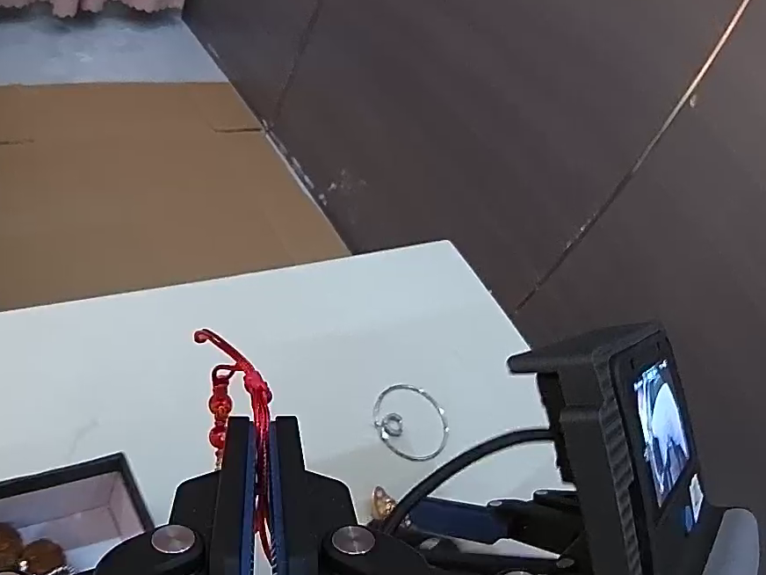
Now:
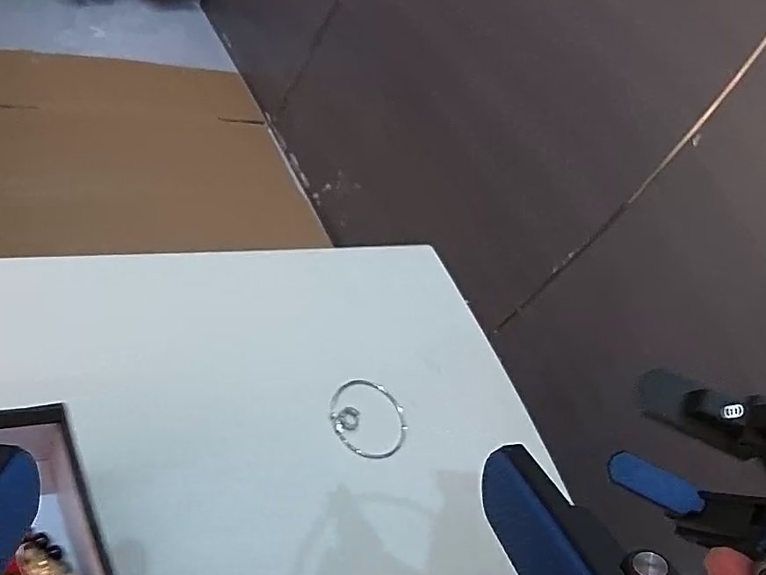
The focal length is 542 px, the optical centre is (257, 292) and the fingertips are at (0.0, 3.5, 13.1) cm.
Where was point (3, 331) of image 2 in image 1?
[42, 383]
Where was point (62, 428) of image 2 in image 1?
[123, 475]
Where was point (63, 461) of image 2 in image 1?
[126, 505]
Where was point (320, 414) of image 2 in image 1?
[365, 424]
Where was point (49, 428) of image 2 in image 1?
[109, 477]
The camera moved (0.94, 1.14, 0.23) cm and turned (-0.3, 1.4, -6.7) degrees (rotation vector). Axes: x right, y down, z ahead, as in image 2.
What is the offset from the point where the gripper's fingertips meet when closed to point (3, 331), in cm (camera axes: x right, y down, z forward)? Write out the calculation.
In image 1: (42, 383)
Lens distortion: too large to triangulate
Depth by eye ≈ 25.5 cm
Right of the camera ≈ -13.0 cm
Down from the camera ≈ 2.0 cm
From the fingertips = (right, down, depth) - fingertips = (-13.0, 2.0, 25.5) - (0.0, 3.5, 13.1) = (-13.0, -1.5, 12.4) cm
Between the fingers? no
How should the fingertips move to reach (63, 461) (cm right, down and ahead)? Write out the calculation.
In image 1: (126, 505)
Lens distortion: too large to triangulate
Depth by eye ≈ 18.5 cm
Right of the camera ≈ -7.2 cm
Down from the camera ≈ 6.2 cm
From the fingertips = (right, down, depth) - fingertips = (-7.2, 6.2, 18.5) - (0.0, 3.5, 13.1) = (-7.2, 2.7, 5.4) cm
Between the fingers? no
